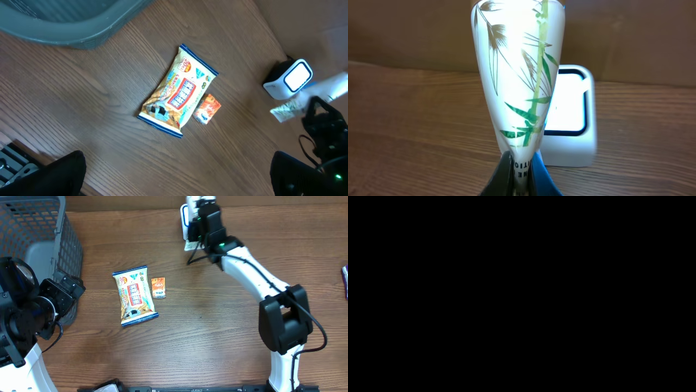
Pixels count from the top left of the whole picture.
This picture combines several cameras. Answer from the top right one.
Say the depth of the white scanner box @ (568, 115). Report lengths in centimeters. About 21.8 centimeters
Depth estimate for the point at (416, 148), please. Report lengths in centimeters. About 30.8 centimeters
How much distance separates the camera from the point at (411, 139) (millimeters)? About 320 millimeters
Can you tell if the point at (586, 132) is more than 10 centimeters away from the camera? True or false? True
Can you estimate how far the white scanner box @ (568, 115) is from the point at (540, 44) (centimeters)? About 15.7 centimeters
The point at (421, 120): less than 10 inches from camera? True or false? False
